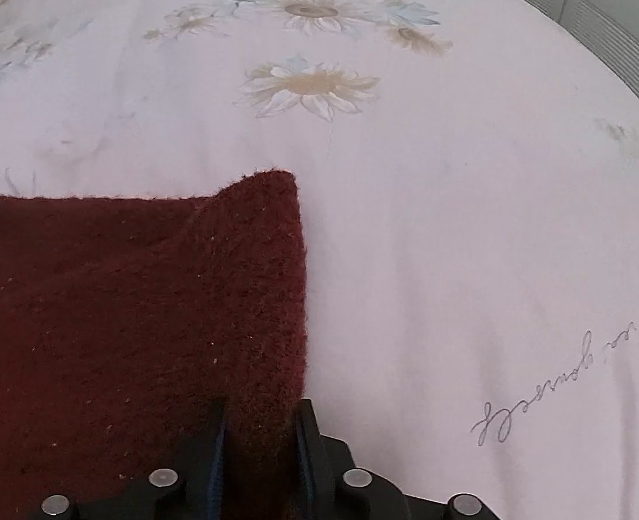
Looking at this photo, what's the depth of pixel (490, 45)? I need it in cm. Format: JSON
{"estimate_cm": 28.1}
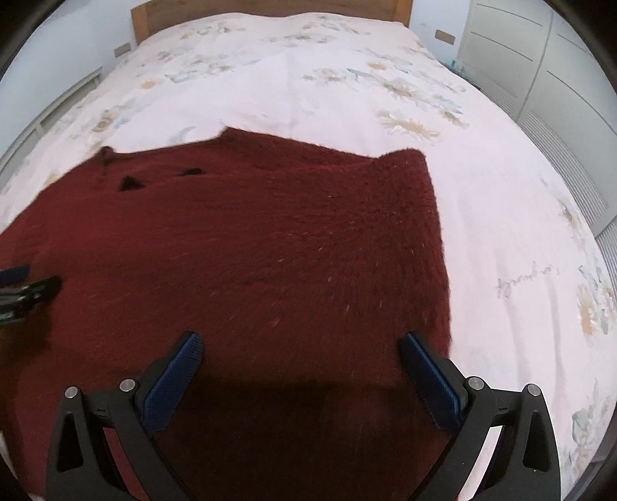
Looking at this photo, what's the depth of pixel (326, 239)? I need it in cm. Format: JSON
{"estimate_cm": 13.7}
